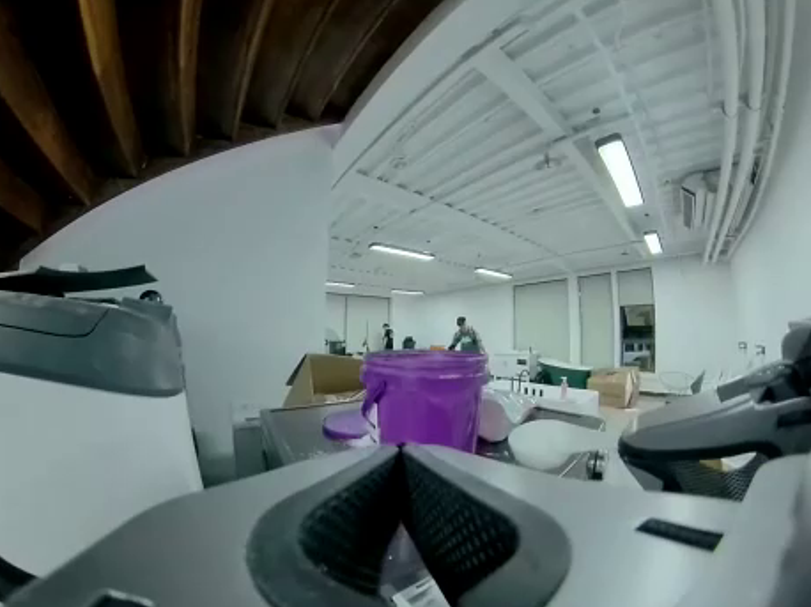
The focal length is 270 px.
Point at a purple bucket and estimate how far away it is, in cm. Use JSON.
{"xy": [425, 395], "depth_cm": 27.5}
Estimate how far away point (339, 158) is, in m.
1.866
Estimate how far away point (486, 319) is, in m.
5.641
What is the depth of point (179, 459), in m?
0.252
